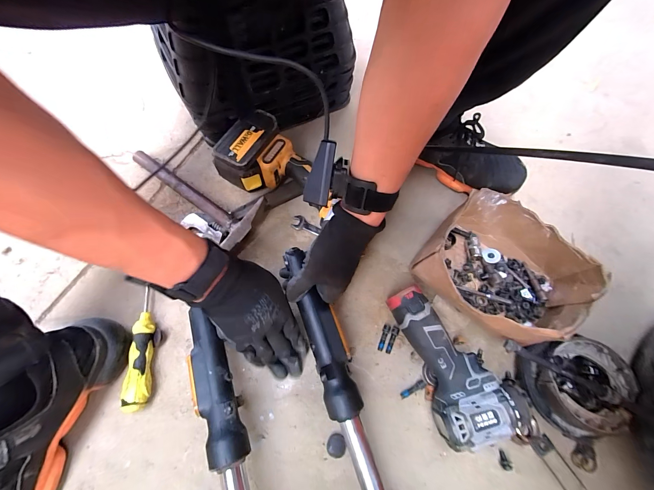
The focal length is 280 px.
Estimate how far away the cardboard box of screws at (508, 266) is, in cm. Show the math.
Edge pixels: (441, 223), (581, 325)
Physical size: about 25.0 cm
Size in pixels = sqrt((581 - 441)^2 + (325 - 223)^2) = 173 px
Depth = focal length * physical size / size in pixels = 280 * 25.0 / 173 = 40.5 cm
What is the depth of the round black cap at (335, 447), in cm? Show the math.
Edge pixels: (336, 432), (336, 458)
Physical size: about 3.4 cm
Size in pixels = 458 - 432 = 26 px
Depth = focal length * physical size / size in pixels = 280 * 3.4 / 26 = 36.6 cm
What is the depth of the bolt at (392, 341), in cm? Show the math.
Edge pixels: (396, 326), (387, 353)
Physical size: about 4.1 cm
Size in pixels = sqrt((396 - 387)^2 + (353 - 326)^2) = 28 px
Depth = focal length * physical size / size in pixels = 280 * 4.1 / 28 = 41.0 cm
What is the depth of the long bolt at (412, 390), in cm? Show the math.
Edge pixels: (399, 395), (426, 381)
Physical size: about 4.0 cm
Size in pixels = sqrt((426 - 399)^2 + (395 - 381)^2) = 30 px
Depth = focal length * physical size / size in pixels = 280 * 4.0 / 30 = 37.3 cm
